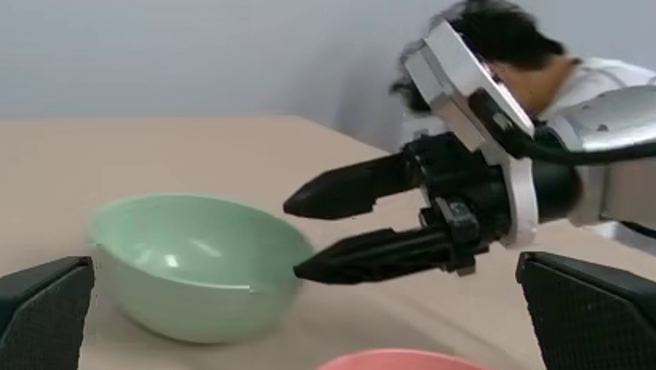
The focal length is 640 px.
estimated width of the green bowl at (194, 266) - 4.5 in
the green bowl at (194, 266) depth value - 17.3 in
